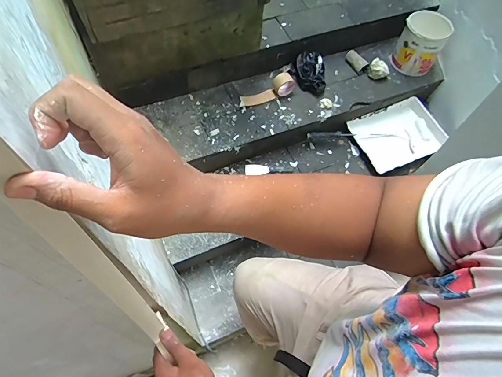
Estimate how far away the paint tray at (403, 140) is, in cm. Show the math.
Endpoints: (361, 149), (435, 119)
Actual size ≈ 35.3 cm
Size in the image = √((435 − 361)² + (149 − 119)²) = 80 px
Focal length ≈ 340 px
Depth = focal length × actual size / size in the image = 340 × 35.3 / 80 = 150.0 cm
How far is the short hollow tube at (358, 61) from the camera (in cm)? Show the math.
Endpoints: (347, 52), (364, 69)
Actual size ≈ 10.8 cm
Size in the image = √((364 − 347)² + (69 − 52)²) = 24 px
Depth = focal length × actual size / size in the image = 340 × 10.8 / 24 = 153.0 cm
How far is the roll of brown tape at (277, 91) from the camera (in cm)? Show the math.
Endpoints: (239, 107), (291, 77)
Actual size ≈ 24.4 cm
Size in the image = √((291 − 239)² + (107 − 77)²) = 60 px
Depth = focal length × actual size / size in the image = 340 × 24.4 / 60 = 138.3 cm
